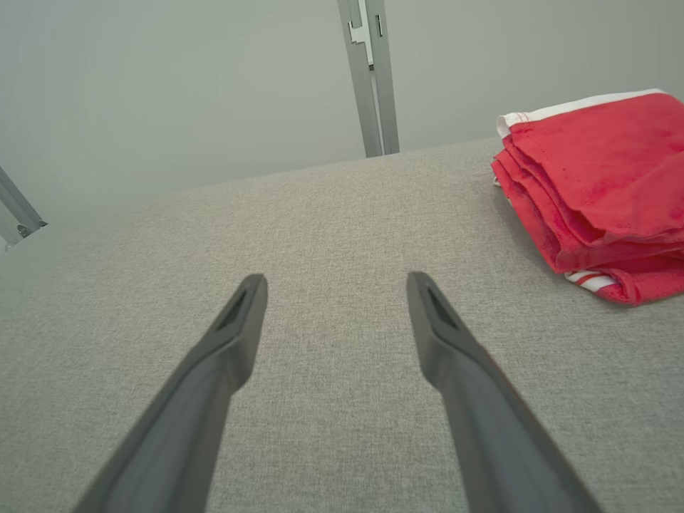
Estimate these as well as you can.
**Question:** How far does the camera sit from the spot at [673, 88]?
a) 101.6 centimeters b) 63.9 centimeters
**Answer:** b) 63.9 centimeters

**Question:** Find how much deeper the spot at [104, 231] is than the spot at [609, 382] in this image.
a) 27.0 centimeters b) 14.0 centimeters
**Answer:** a) 27.0 centimeters

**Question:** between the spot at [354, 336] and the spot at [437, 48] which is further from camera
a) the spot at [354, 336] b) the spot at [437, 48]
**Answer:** b) the spot at [437, 48]

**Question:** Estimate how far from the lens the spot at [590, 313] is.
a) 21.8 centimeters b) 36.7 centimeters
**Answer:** a) 21.8 centimeters

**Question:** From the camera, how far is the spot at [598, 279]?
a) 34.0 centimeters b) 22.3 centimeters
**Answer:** b) 22.3 centimeters

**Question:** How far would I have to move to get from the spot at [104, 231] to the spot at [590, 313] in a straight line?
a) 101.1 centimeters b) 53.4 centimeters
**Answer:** b) 53.4 centimeters

